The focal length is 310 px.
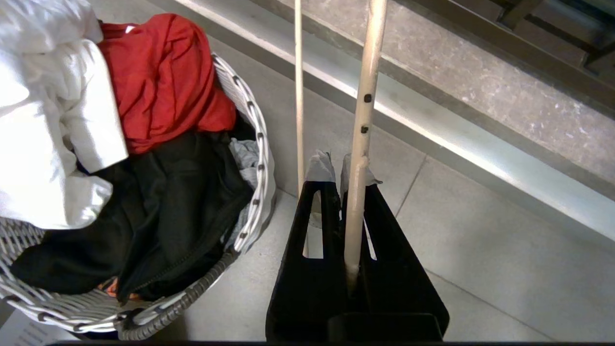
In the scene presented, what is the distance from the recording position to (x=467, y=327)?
0.66m

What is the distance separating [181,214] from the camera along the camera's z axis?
0.34 metres

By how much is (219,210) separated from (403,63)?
0.32 m

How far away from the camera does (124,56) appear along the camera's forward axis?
322 millimetres

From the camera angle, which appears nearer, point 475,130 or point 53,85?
point 53,85

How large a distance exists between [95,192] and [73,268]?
0.12 m

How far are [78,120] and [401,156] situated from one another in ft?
1.92

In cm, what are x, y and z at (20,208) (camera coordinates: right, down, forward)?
(-26.0, 3.2, 28.7)

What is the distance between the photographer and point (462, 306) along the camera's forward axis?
2.183ft

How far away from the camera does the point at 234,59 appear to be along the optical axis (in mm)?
760

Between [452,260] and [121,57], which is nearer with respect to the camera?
[121,57]

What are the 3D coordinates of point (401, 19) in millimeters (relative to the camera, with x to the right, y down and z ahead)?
(135, -222, 453)

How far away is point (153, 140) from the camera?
1.178ft

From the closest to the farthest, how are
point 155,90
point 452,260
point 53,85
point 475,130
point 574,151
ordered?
point 53,85 < point 155,90 < point 574,151 < point 475,130 < point 452,260

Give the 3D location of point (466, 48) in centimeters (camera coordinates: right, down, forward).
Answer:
(22.9, -17.9, 45.0)

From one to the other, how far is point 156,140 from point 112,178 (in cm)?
6.5

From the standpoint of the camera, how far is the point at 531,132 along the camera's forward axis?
44.0 cm

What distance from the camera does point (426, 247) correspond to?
68.0 cm

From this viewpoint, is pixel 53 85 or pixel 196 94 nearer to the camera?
pixel 53 85

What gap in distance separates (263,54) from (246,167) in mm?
388

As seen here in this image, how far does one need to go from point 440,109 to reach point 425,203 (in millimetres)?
237

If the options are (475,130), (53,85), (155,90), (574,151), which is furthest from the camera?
(475,130)

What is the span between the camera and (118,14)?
707 mm
